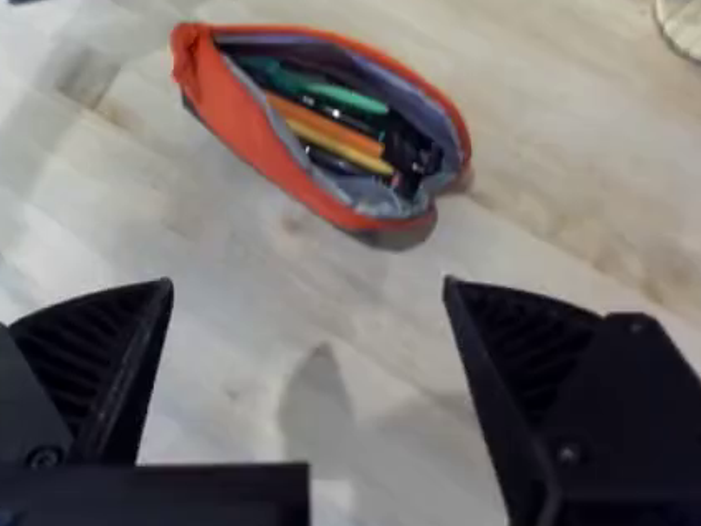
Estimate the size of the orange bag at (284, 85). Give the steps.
True size: about 19.5 cm
Edges: (197, 23), (435, 193)
Size in pixels = sqrt((435 - 197)^2 + (193 - 23)^2) = 292 px
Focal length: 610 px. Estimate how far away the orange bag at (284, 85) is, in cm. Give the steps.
Distance = focal length * true size / size in pixels = 610 * 19.5 / 292 = 40.7 cm
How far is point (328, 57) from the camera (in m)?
0.402
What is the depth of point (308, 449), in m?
0.415
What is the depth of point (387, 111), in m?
0.426
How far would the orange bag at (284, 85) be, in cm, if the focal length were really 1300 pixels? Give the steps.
Distance = focal length * true size / size in pixels = 1300 * 19.5 / 292 = 86.8 cm
